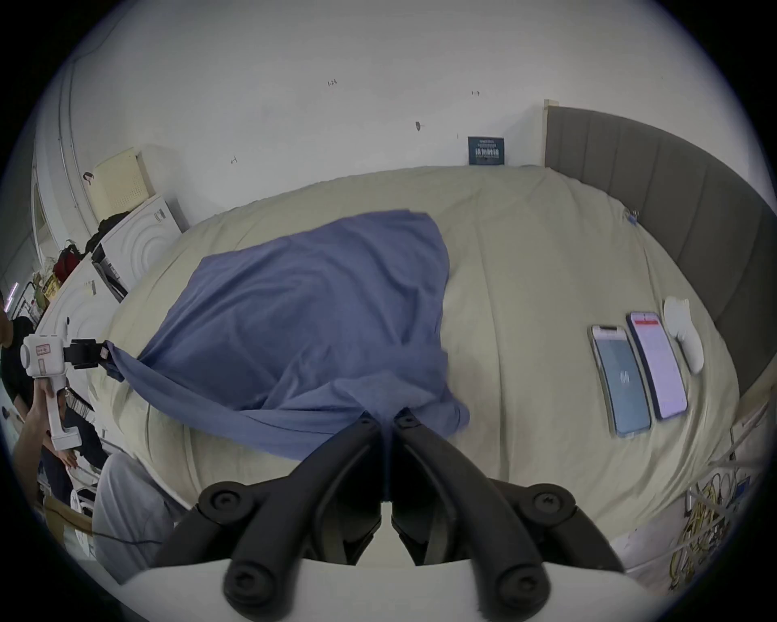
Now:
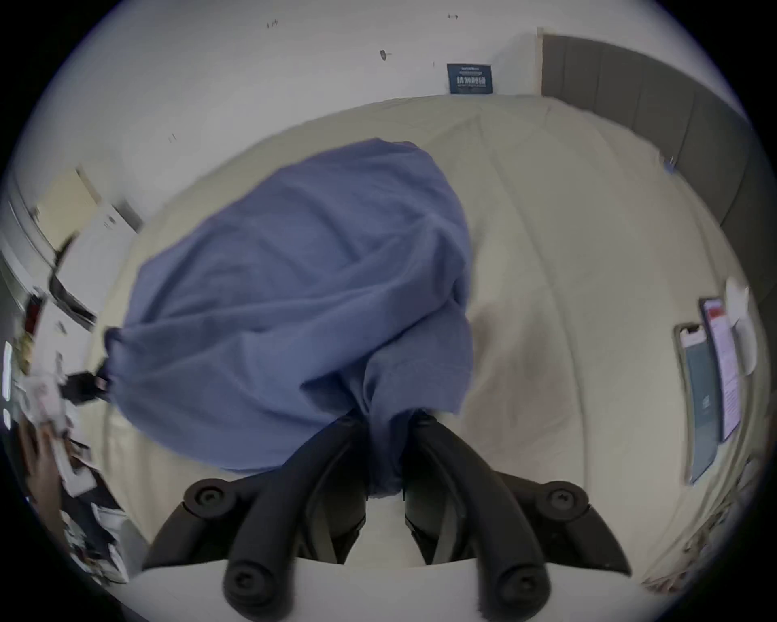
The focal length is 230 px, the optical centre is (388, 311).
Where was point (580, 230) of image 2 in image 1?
[520, 270]
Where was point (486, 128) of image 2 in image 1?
[481, 203]
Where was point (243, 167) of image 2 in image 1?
[300, 205]
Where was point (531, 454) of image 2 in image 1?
[468, 370]
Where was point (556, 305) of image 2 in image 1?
[490, 305]
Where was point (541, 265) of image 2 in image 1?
[486, 287]
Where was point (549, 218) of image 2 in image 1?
[500, 263]
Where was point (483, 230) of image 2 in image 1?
[457, 268]
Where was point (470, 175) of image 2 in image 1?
[459, 237]
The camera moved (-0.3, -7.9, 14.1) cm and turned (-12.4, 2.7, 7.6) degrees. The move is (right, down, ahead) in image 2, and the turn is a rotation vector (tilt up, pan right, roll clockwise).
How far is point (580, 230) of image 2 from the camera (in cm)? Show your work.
Same point in image 1: (520, 270)
Lens distortion: too large to triangulate
Depth ≈ 15.2 cm
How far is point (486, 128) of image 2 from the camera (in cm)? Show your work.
Same point in image 1: (481, 203)
Lens distortion: too large to triangulate
Depth ≈ 27.0 cm
